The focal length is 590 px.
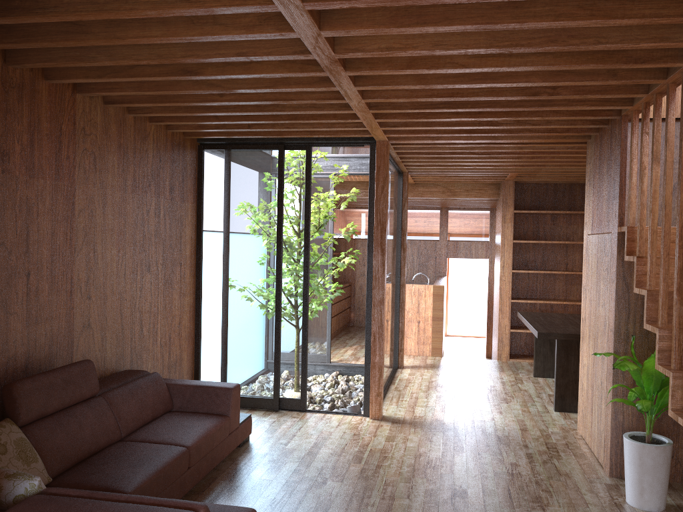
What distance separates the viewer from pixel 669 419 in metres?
3.70

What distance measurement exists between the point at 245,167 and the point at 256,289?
1050 millimetres

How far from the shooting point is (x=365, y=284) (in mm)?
10371

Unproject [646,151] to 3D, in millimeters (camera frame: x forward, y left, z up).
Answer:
(3385, -1691, 617)

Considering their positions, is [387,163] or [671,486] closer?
[671,486]

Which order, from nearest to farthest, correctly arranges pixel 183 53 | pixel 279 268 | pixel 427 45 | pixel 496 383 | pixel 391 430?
pixel 427 45 < pixel 183 53 < pixel 391 430 < pixel 279 268 < pixel 496 383

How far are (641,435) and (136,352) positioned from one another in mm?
3339

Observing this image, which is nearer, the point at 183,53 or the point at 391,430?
the point at 183,53

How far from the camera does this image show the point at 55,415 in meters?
2.97

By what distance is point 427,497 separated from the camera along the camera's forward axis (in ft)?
11.1

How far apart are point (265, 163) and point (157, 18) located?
256cm

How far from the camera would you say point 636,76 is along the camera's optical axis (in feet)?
9.68

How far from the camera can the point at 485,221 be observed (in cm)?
1005

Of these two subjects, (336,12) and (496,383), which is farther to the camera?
(496,383)

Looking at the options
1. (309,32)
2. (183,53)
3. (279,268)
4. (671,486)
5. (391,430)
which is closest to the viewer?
(309,32)

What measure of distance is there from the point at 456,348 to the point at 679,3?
9.17 meters

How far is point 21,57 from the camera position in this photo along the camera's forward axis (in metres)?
2.91

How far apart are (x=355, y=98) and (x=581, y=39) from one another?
4.43 feet

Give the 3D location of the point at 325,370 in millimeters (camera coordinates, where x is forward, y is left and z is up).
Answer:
(7099, 312, -1332)

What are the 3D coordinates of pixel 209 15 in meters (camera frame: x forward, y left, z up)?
(2.45, 0.59, 1.01)

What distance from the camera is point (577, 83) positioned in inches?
119

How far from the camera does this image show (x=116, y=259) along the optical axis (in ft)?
12.9

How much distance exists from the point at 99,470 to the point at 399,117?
9.03 feet
